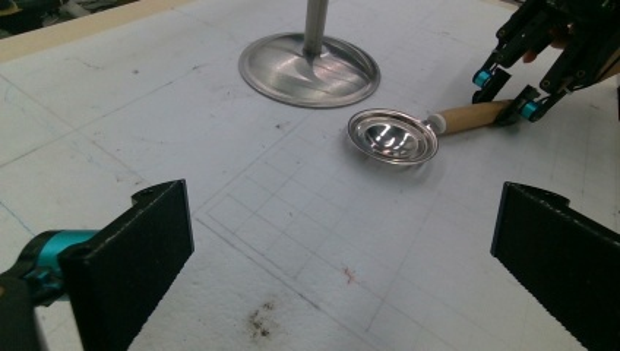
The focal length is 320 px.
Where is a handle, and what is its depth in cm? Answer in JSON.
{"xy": [456, 120], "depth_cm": 27.3}
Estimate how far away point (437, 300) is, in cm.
18.1
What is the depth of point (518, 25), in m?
0.281
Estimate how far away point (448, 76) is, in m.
0.356
